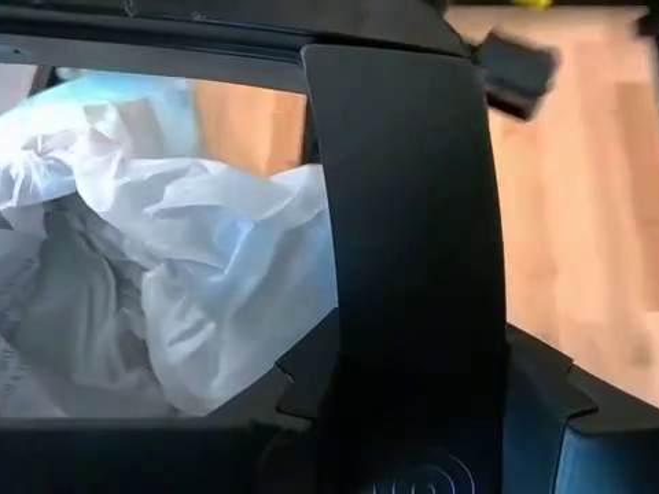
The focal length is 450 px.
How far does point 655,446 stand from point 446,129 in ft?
0.196

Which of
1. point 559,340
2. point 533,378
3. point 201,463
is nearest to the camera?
point 201,463

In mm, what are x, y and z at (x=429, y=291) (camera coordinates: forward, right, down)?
(79, 18, 8)

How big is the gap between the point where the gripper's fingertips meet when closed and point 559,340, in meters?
0.385

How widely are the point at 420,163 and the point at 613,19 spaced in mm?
630

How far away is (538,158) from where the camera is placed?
48.6cm

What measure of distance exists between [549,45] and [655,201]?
228 millimetres

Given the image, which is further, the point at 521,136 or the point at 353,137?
the point at 521,136

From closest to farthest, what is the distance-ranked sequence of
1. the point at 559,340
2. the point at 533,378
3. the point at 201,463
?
the point at 201,463 → the point at 533,378 → the point at 559,340

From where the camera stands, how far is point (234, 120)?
0.528m

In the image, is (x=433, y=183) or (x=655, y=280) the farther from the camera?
(x=655, y=280)

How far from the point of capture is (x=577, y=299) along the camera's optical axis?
433mm

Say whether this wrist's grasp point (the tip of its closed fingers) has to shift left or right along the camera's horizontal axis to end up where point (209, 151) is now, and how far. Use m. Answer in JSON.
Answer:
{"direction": "left", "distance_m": 0.154}

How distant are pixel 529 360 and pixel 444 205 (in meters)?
0.031

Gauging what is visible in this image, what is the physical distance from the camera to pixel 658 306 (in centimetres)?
42.1

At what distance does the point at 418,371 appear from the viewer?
0.078 meters

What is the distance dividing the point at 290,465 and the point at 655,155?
0.580 meters

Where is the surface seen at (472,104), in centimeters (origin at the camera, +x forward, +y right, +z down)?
(8.1, 2.7, -2.7)

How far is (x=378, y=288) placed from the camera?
3.12 inches

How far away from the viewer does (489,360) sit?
77 millimetres

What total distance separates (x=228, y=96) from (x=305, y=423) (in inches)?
21.11

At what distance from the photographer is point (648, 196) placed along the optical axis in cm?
45.8

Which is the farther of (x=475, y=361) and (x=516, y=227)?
(x=516, y=227)

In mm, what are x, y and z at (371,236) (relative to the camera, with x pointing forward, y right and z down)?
(80, 8, -2)

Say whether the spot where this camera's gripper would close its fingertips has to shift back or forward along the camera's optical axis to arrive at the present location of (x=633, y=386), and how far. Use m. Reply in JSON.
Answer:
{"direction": "forward", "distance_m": 0.294}

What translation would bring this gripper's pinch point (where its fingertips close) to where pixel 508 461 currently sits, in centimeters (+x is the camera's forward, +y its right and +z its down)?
(-3.8, 1.1, 1.5)

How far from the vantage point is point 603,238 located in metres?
0.449
